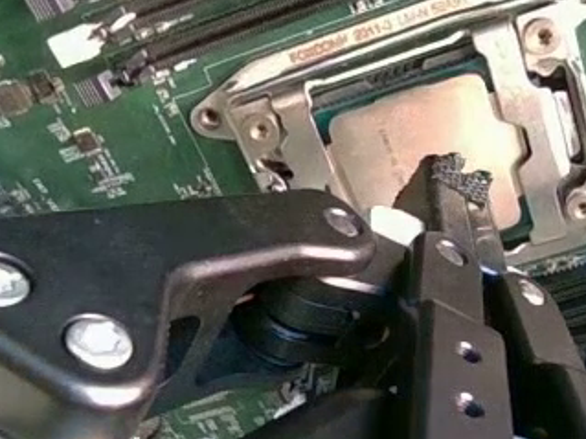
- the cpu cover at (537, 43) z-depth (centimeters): 16.0
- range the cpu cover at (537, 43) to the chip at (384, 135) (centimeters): 4.1
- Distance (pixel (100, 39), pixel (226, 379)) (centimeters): 9.0
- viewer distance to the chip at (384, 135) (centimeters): 17.2
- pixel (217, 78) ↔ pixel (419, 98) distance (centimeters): 4.9
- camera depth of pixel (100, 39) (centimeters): 16.2
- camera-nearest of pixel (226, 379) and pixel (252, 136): pixel (226, 379)
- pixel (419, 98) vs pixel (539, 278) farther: pixel (539, 278)
